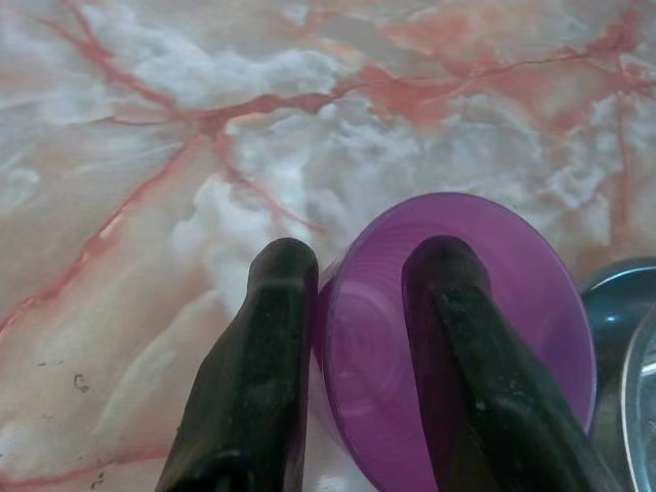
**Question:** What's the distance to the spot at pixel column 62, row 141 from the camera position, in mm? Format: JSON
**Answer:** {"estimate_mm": 183}

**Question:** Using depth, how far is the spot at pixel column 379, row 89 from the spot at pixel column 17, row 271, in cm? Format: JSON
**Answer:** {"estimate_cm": 20.0}

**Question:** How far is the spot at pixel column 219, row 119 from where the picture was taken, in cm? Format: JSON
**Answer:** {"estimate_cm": 20.8}

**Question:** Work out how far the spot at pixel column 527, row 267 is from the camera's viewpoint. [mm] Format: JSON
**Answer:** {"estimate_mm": 126}

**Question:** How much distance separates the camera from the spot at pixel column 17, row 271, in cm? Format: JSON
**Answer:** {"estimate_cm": 15.9}

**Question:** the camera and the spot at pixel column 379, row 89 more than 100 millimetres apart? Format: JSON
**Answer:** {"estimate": true}

